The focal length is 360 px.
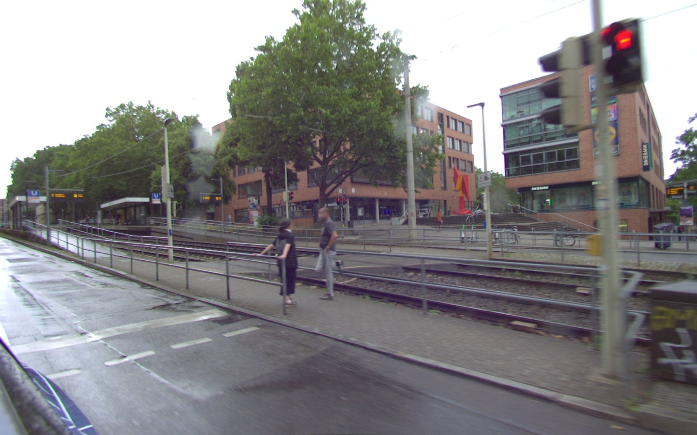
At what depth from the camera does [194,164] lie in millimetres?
41382

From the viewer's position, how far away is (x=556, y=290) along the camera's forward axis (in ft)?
27.8

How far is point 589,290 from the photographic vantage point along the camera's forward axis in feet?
25.7

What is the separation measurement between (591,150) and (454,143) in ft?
83.7

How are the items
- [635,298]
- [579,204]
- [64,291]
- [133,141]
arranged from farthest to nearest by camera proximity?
[133,141] > [579,204] > [64,291] > [635,298]

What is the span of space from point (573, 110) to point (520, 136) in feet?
136

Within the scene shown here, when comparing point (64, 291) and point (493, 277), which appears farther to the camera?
point (493, 277)

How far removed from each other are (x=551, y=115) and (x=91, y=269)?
1437 cm

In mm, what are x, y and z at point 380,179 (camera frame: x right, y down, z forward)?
(3307, -3123, 31509)

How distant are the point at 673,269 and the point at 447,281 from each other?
534cm

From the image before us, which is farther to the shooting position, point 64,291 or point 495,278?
point 495,278

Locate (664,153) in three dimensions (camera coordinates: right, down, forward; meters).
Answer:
(57.41, -10.83, 64.60)

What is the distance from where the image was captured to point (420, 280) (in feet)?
34.1

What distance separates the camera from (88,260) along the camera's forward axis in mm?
15879

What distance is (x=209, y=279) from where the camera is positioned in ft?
33.8

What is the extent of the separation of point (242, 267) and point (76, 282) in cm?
479

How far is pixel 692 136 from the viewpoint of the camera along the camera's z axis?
30.0 meters

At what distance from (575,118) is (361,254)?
420 cm

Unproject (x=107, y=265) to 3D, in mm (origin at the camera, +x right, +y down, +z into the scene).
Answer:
(-9194, 1850, 14132)

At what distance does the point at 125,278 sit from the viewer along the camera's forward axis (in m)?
10.3

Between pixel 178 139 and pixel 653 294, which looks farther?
pixel 178 139

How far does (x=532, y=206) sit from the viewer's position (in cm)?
4145

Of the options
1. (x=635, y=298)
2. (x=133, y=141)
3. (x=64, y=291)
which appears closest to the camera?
(x=635, y=298)
